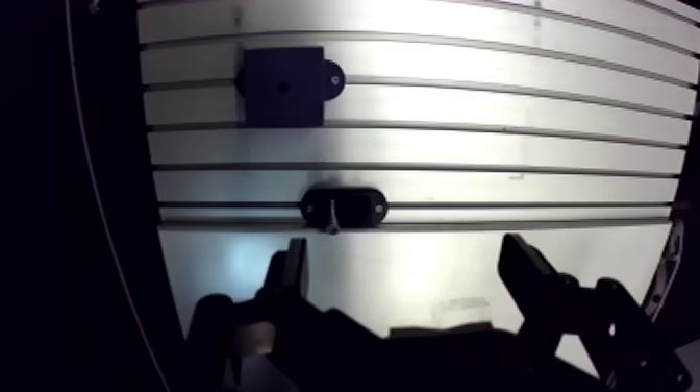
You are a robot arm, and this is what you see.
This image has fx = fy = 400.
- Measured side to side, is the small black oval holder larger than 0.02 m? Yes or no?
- Yes.
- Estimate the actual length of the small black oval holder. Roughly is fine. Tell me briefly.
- Probably 0.10 m.
